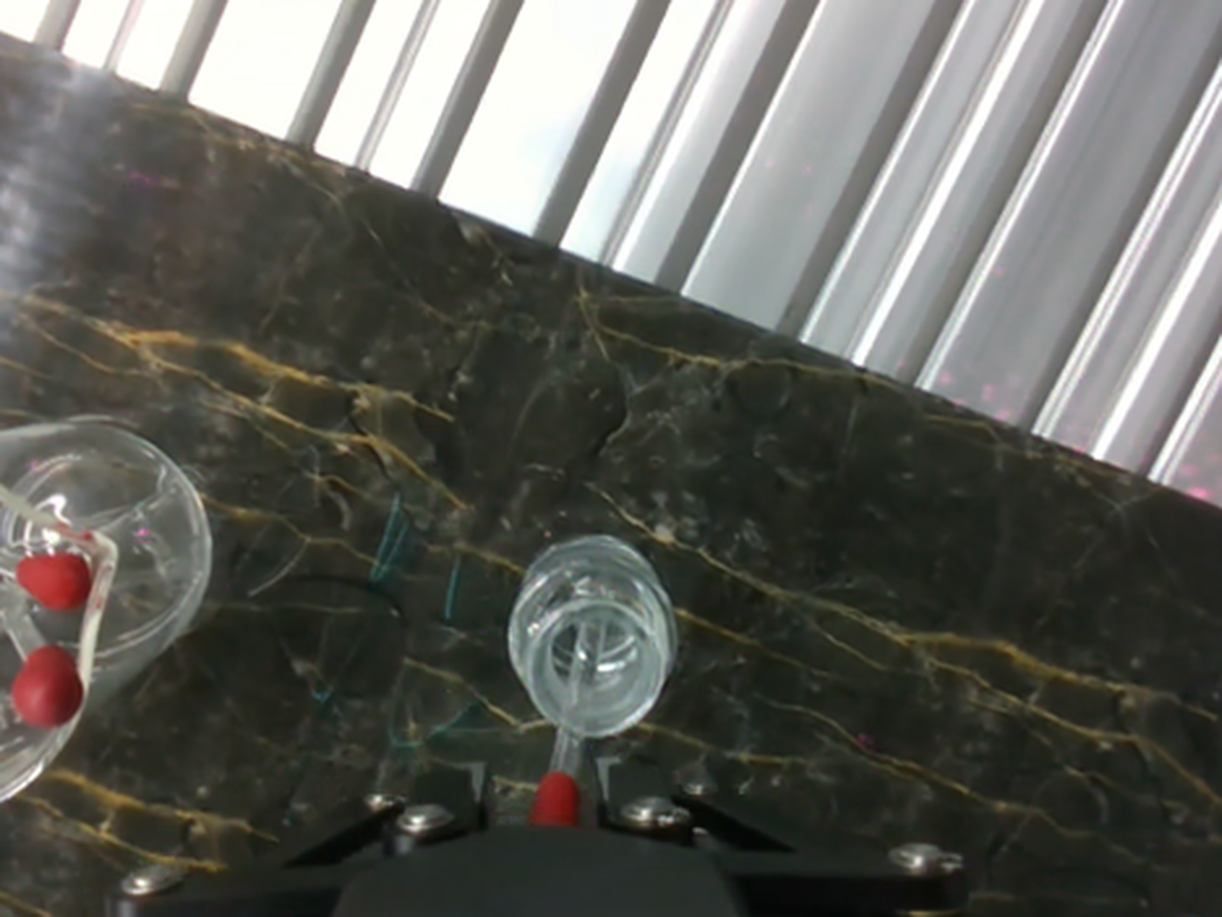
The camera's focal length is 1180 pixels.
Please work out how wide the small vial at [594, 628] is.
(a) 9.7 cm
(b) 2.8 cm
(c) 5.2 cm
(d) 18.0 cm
c
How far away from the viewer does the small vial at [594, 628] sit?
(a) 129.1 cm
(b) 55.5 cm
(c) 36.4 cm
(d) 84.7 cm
c
